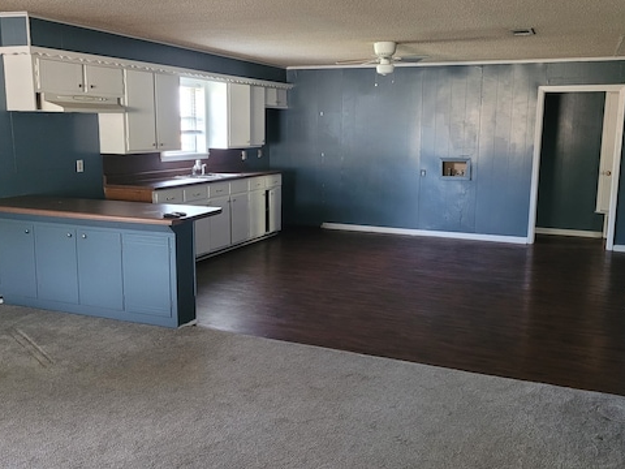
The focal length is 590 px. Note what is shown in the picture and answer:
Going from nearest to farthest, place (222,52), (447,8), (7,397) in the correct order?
1. (7,397)
2. (447,8)
3. (222,52)

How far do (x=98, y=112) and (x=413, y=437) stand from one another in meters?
4.01

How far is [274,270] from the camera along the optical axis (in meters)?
6.21

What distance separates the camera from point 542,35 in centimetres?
534

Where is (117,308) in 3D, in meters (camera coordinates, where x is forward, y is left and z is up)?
(4.56, 1.48, -0.56)

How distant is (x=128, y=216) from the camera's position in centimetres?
417

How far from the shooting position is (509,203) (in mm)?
7773

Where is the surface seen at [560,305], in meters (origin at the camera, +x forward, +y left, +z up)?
(5.03, -2.11, -0.60)

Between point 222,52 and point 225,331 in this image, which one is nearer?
point 225,331

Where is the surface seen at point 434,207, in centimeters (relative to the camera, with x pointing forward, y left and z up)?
(814, -167, 37)

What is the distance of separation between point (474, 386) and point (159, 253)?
235 cm

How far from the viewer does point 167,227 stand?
4211 millimetres

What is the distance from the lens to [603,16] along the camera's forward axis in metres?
4.35

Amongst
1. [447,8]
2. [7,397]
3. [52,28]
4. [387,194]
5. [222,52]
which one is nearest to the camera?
[7,397]

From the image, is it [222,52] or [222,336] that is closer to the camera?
[222,336]

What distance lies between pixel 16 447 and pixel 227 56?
17.8ft

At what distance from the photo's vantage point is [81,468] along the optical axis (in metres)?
2.65

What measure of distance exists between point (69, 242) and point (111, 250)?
396 mm

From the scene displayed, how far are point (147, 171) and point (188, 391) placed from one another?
3.66 m

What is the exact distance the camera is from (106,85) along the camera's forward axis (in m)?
5.39

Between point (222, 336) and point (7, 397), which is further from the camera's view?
point (222, 336)

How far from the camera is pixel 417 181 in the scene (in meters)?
8.17

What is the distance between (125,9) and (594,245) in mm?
6230
